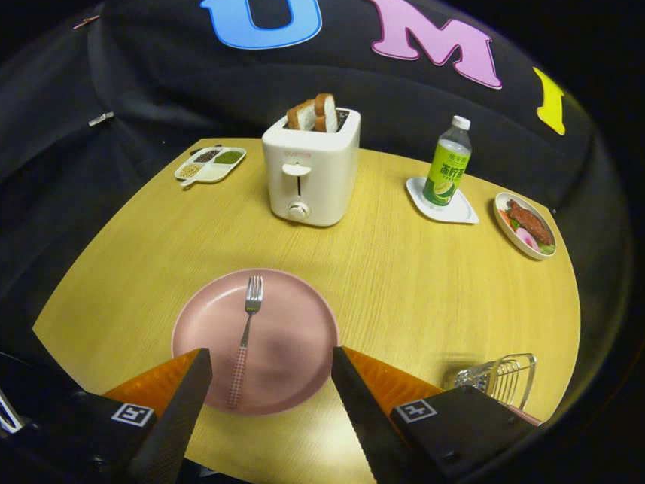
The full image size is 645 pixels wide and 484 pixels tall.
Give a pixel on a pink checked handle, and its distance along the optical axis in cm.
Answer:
[238,372], 23.0 cm

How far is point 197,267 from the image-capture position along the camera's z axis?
1.112ft

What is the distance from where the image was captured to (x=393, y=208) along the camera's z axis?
46.0 cm

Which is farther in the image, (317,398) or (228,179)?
(228,179)

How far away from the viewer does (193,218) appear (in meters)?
0.422

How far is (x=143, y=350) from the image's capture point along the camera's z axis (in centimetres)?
23.4

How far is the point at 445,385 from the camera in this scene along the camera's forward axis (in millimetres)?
231

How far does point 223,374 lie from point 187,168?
1.821ft

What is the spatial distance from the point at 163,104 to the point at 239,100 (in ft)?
1.009

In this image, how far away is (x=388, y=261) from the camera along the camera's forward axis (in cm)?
36.9

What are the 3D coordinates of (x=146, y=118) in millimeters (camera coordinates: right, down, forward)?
(-602, -547, 621)

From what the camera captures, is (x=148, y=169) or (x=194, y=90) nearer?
(x=194, y=90)

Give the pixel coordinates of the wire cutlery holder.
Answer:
(500, 379)

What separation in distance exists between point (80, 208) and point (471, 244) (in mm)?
1121

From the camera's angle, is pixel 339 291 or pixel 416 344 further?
pixel 339 291

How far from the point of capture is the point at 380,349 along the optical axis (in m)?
0.270

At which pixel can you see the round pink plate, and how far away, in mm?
(297, 332), 276 mm

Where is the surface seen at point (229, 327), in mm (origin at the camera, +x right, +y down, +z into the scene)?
(-111, 122, 271)

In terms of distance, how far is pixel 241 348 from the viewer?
254 mm

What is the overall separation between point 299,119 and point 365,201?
0.217 metres
